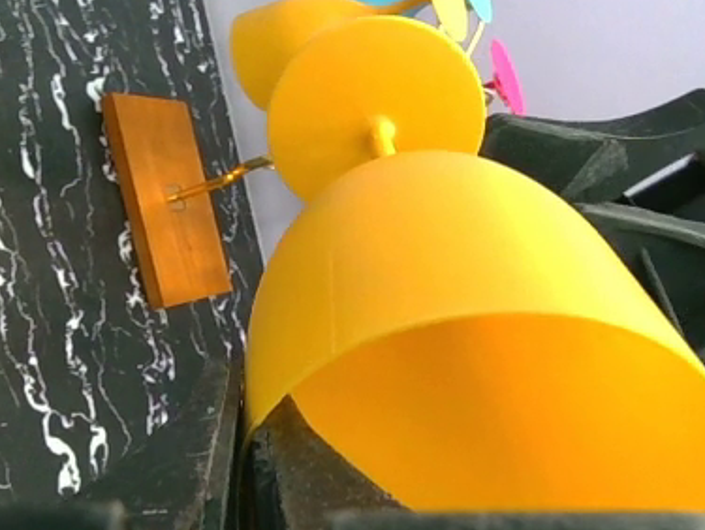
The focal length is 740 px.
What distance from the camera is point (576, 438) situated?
0.506 ft

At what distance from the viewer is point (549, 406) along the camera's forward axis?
162mm

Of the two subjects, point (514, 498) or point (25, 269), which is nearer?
point (514, 498)

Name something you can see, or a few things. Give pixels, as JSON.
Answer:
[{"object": "wine glass", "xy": [474, 292]}]

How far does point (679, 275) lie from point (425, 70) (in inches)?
4.36

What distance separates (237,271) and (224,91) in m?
0.23

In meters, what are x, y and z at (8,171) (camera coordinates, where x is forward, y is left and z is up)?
(0.567, 0.278, 0.076)

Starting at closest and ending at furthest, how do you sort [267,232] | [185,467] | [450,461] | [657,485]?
1. [185,467]
2. [657,485]
3. [450,461]
4. [267,232]

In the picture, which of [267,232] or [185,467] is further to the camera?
[267,232]

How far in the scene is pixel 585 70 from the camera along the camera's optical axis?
778 mm

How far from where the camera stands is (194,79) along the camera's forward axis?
849 millimetres

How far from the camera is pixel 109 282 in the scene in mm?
647

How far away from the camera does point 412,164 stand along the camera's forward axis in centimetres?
14.3

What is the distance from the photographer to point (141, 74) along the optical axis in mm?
759

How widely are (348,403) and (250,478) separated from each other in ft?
0.27

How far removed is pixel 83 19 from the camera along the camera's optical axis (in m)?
0.69

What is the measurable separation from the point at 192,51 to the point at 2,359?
471 mm

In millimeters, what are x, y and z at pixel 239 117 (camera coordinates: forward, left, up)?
(924, 143, 186)
